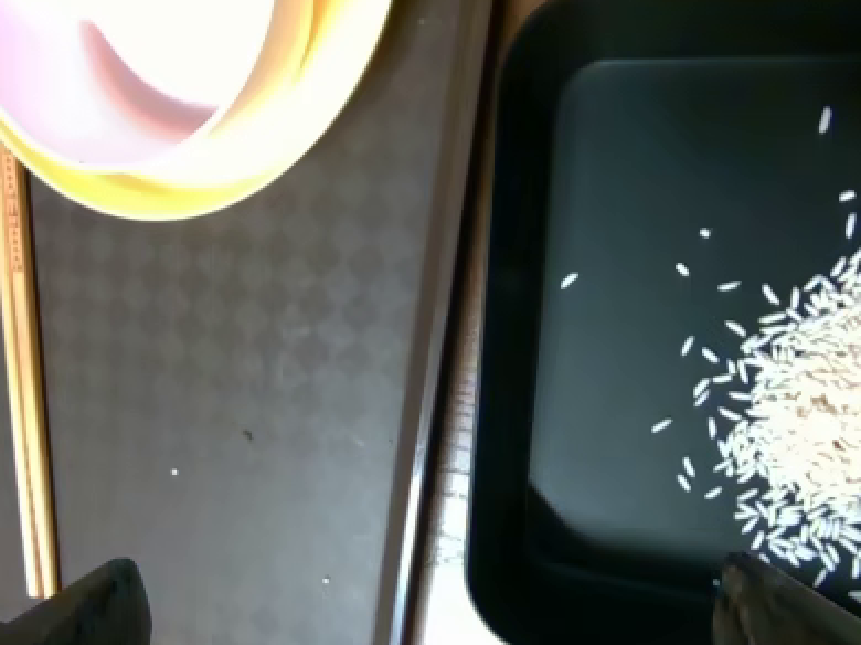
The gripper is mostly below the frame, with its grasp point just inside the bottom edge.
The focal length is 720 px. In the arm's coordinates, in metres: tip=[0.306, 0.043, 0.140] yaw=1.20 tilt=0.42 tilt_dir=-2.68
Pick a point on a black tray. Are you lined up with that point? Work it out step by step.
Black tray: at (672, 82)
Going straight down, the gripper lands at: (562, 399)
Gap right in the image ≈ 0.029 m
Gap up in the image ≈ 0.097 m
Image right, in the arm's axes = (cos(yaw), sin(yaw)) = (cos(1.20), sin(1.20)) = (0.362, 0.932)
Image up, in the arm's axes = (-sin(yaw), cos(yaw)) = (-0.932, 0.362)
Move = gap right · image right + gap up · image up = 0.029 · (0.362, 0.932) + 0.097 · (-0.932, 0.362) = (-0.080, 0.062) m
Goal = tip + move = (0.306, 0.043) + (-0.080, 0.062) = (0.226, 0.105) m
Length of the move = √((-0.080)² + 0.062²) = 0.101 m
Lined up (within 0.02 m)? 0.101 ≥ 0.02, so no
